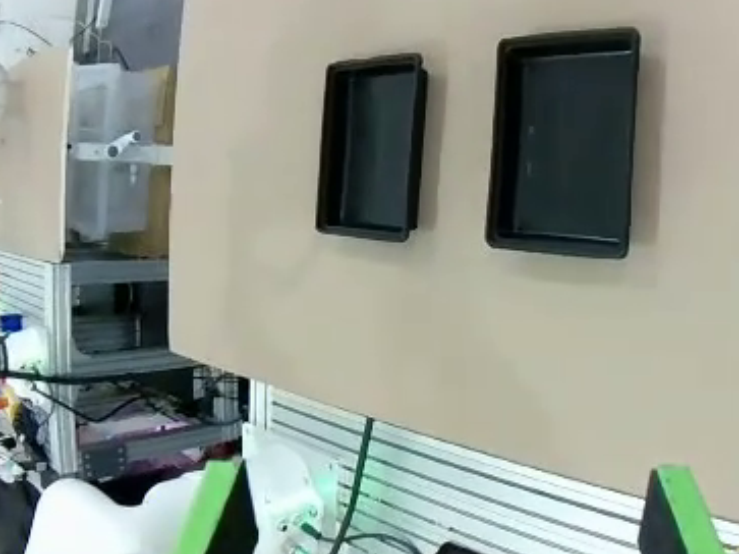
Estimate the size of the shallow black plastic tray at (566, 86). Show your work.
True span ≈ 19.0 cm
Edges: (557, 253), (568, 33)
Apparent span = √((568 - 557)² + (253 - 33)²) = 220 px
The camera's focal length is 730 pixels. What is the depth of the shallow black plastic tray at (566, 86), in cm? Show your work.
Distance from the camera = focal length × true span / apparent span = 730 × 19.0 / 220 = 63.0 cm
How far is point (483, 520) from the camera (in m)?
0.877
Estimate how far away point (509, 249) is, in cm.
63.5
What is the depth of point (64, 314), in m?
1.817
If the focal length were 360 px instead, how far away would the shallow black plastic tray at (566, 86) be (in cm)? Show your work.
Distance from the camera = focal length × true span / apparent span = 360 × 19.0 / 220 = 31.1 cm
